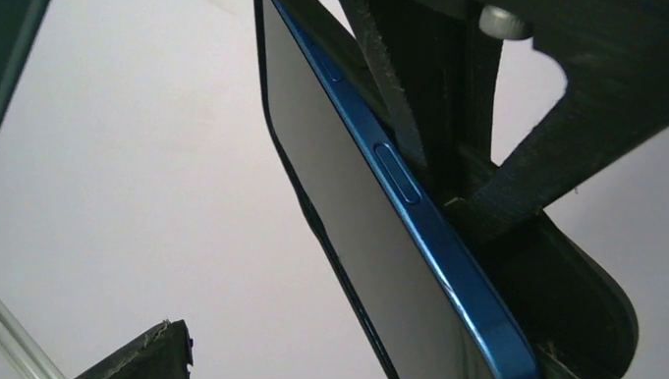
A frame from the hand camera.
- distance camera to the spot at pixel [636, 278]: 0.362 metres
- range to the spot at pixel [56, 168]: 0.570 metres
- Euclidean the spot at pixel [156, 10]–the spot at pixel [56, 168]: 0.262 metres
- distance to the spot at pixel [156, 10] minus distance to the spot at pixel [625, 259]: 0.124 metres
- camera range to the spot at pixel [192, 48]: 0.475 metres
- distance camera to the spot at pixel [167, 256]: 0.523 metres
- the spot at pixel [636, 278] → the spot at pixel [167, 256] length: 0.491 metres
